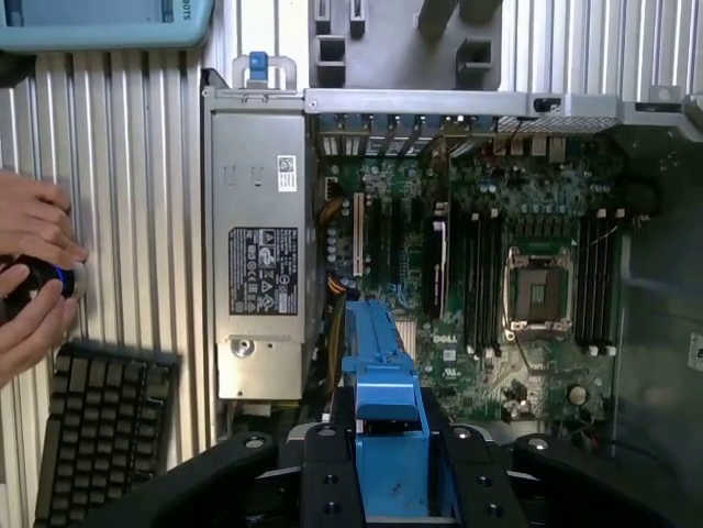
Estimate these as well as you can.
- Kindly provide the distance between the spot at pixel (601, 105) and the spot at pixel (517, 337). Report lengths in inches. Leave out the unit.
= 10.0
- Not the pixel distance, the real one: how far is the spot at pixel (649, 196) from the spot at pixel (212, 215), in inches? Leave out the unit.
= 16.2
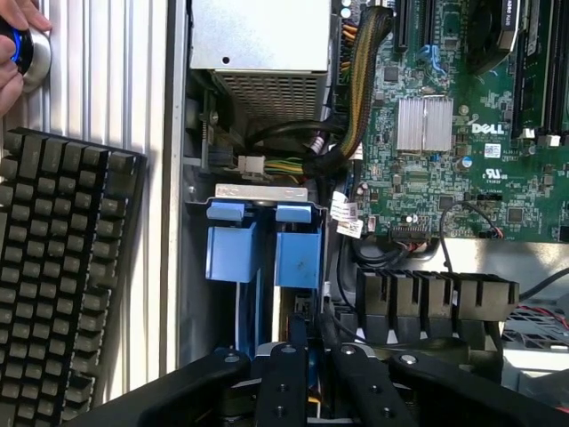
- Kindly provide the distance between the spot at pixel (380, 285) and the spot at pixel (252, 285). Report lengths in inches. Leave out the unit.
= 3.4
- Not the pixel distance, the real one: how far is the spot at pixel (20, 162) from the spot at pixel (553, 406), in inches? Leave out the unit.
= 16.8
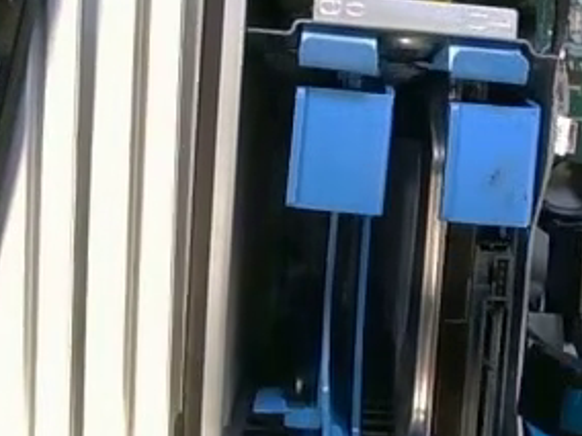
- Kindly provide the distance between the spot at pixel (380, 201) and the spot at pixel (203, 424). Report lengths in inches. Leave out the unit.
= 2.3
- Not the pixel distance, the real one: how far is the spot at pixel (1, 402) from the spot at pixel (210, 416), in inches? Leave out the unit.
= 8.5
